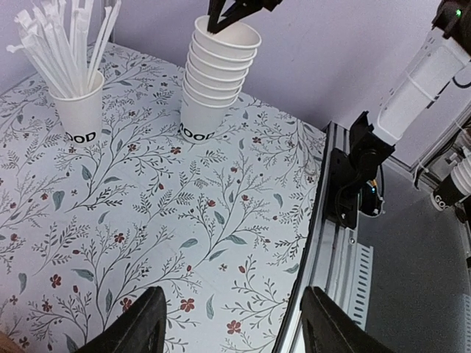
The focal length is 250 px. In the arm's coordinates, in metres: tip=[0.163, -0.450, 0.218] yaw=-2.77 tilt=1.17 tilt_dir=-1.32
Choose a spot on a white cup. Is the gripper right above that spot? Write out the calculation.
White cup: at (79, 113)
Going straight down, the gripper lands at: (184, 331)
Gap right in the picture ≈ -0.195 m
Gap up in the picture ≈ 0.242 m
Picture right, in the arm's axes = (cos(yaw), sin(yaw)) = (cos(-2.77), sin(-2.77)) = (-0.932, -0.363)
Picture up, in the arm's axes = (-sin(yaw), cos(yaw)) = (0.363, -0.932)
Move = gap right × picture right + gap up × picture up = -0.195 × (-0.932, -0.363) + 0.242 × (0.363, -0.932) = (0.270, -0.155) m
New position = tip + move = (0.163, -0.450) + (0.270, -0.155) = (0.433, -0.605) m
Length of the move = √(0.270² + (-0.155)²) = 0.311 m
Lined up (within 0.02 m)? 0.311 ≥ 0.02, so no
